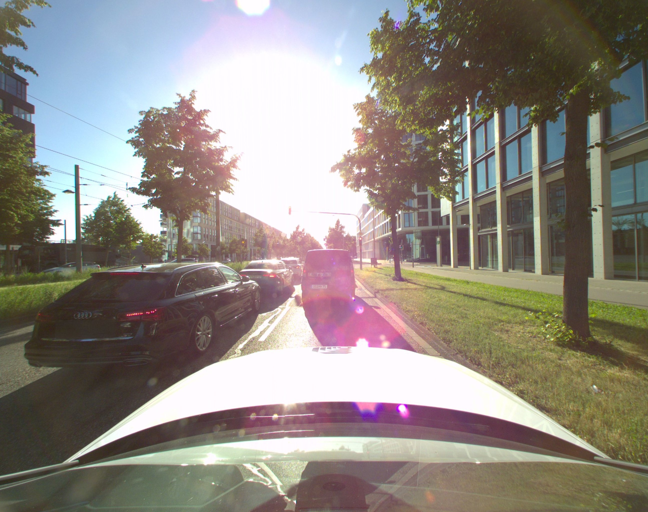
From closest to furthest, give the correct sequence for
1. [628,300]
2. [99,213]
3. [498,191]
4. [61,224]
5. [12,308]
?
1. [12,308]
2. [628,300]
3. [498,191]
4. [61,224]
5. [99,213]

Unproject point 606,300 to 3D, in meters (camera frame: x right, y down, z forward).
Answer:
(8.92, 1.45, 7.77)

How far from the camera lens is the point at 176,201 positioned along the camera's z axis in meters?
12.3

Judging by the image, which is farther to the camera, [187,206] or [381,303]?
[187,206]

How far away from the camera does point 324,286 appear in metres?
7.66

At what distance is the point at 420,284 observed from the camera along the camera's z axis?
11171 millimetres

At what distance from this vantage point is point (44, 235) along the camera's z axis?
26.4 m

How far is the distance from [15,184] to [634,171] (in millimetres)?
35007

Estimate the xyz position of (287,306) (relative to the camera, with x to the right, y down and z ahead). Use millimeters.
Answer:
(-1245, 1550, 7271)

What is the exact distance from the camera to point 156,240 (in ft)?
143

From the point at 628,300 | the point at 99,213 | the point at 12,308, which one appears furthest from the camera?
the point at 99,213

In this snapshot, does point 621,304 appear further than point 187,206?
No

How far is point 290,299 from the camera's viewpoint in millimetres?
8683

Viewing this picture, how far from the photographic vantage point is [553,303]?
676 centimetres

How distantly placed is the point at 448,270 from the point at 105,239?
4325 centimetres

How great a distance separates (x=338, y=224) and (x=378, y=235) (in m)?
13.6

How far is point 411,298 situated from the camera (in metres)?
7.64

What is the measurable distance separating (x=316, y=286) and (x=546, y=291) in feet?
31.4

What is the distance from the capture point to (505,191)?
2034 cm

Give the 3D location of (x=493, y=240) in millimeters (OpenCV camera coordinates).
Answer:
(16754, -1418, 24669)

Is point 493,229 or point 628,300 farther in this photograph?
point 493,229

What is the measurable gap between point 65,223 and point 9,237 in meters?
8.13

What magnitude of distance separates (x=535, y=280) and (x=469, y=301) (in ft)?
31.4
